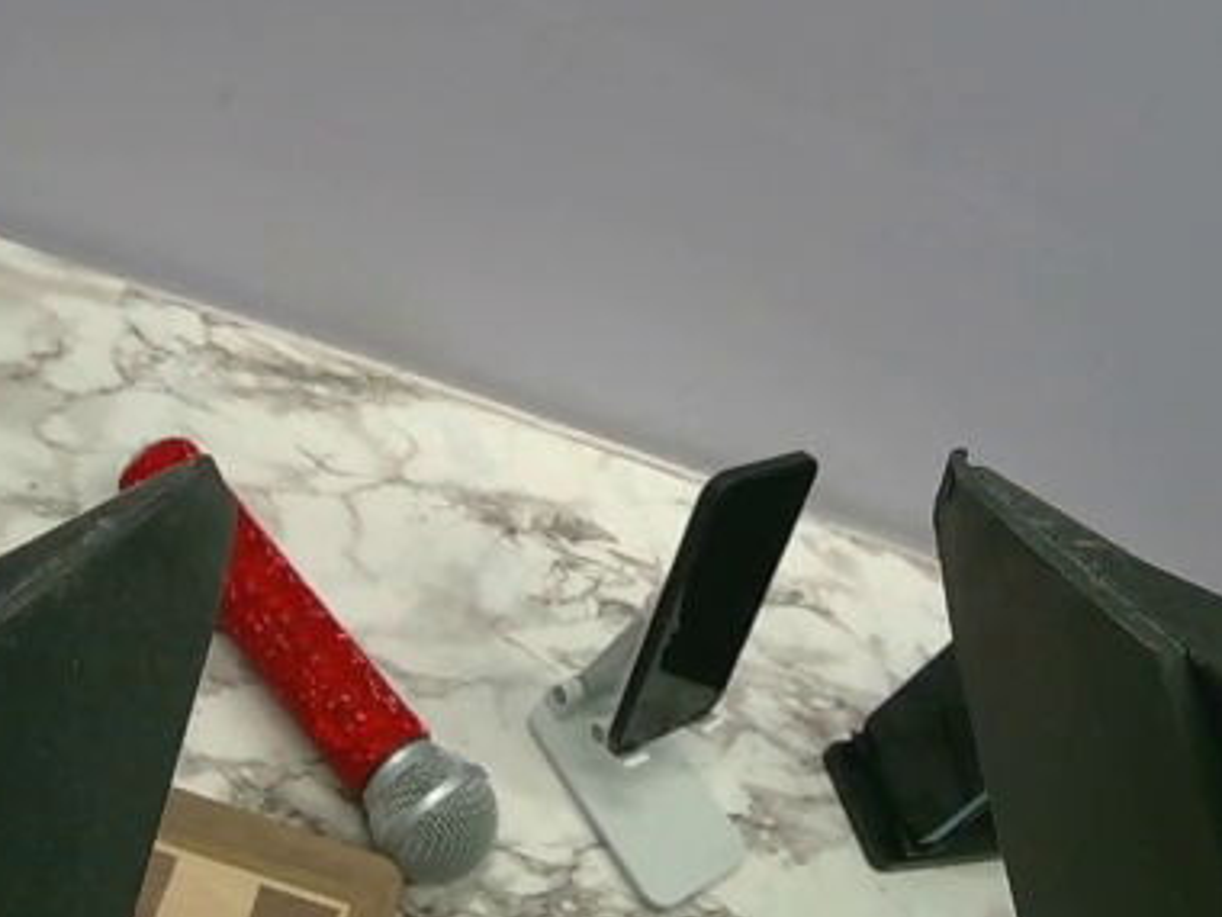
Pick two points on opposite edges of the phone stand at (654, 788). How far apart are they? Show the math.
Physical span ≈ 11.2 cm
Endpoints: (583, 669), (712, 884)
Apparent span = √((712 - 583)² + (884 - 669)²) = 251 px
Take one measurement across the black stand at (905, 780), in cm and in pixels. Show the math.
Physical span ≈ 8.2 cm
Endpoints: (888, 699), (924, 866)
Apparent span = √((924 - 888)² + (866 - 699)²) = 171 px
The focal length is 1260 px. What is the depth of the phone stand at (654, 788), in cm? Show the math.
Depth = focal length × physical span / apparent span = 1260 × 11.2 / 251 = 56.2 cm
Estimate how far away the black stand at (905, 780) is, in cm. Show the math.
Depth = focal length × physical span / apparent span = 1260 × 8.2 / 171 = 60.4 cm
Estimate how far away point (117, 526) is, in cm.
12.2
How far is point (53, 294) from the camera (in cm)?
66.5
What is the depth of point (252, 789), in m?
0.51
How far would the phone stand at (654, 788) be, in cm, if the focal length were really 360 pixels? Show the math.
Depth = focal length × physical span / apparent span = 360 × 11.2 / 251 = 16.1 cm
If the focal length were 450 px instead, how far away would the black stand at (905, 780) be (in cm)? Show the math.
Depth = focal length × physical span / apparent span = 450 × 8.2 / 171 = 21.6 cm
